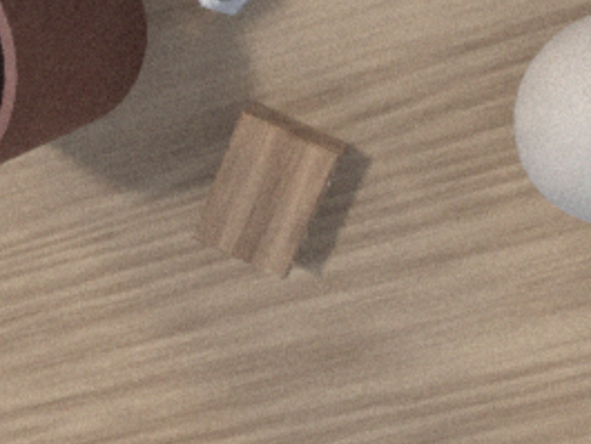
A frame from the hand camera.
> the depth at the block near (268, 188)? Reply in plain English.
The block near (268, 188) sits about 33.5 cm away.
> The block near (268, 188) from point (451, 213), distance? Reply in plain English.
Approximately 6.8 cm.
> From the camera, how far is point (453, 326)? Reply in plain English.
Close to 36.2 cm.
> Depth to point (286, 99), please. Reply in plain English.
Roughly 35.0 cm from the viewpoint.
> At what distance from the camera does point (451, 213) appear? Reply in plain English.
Roughly 35.0 cm.
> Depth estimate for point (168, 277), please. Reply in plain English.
I'd estimate 37.6 cm.
